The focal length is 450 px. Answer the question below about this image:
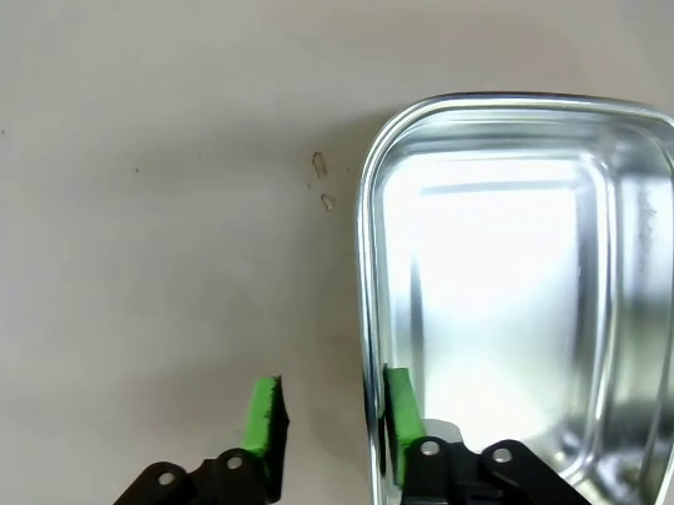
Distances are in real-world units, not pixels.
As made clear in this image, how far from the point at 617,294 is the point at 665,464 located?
0.08m

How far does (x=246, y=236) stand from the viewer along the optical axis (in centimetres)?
17.1

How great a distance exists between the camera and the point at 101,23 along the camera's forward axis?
0.16 m

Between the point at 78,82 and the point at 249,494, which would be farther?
the point at 78,82

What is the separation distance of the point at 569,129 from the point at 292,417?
163mm

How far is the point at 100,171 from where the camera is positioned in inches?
6.48

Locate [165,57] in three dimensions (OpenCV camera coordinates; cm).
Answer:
(-6.8, -7.8, 16.0)

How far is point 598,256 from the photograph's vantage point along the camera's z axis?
17.9cm

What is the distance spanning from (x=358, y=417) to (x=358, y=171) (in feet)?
0.33

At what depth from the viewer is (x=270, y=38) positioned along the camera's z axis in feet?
0.53

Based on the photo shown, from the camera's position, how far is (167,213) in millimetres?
168

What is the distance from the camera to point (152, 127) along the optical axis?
164 millimetres

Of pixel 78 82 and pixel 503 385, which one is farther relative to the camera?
pixel 503 385

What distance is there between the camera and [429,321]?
0.18 m

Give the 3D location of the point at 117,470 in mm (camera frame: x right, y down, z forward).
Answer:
(-104, 104, 181)

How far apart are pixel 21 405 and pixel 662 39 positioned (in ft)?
1.21

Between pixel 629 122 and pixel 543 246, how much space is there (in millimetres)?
64

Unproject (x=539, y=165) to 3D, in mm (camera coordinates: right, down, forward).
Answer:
(84, -36, 172)

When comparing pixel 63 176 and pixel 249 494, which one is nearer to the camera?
pixel 249 494

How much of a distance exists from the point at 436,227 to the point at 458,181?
2.0 cm

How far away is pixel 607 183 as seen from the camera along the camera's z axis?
17.3 cm
